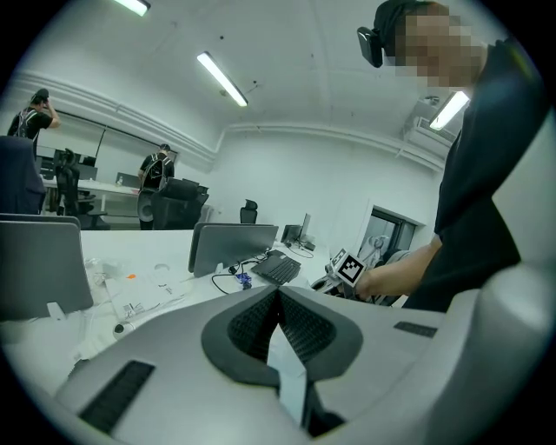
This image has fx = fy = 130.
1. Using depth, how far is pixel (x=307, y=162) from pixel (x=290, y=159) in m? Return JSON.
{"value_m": 0.40}
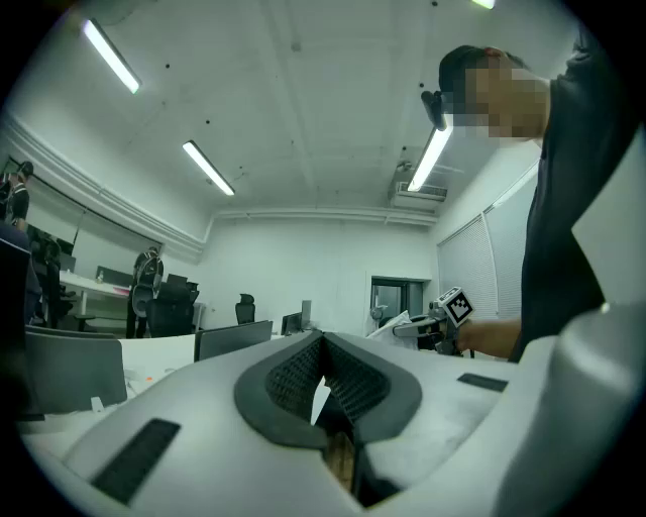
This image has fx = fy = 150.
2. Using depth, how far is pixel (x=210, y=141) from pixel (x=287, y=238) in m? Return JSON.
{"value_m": 2.44}
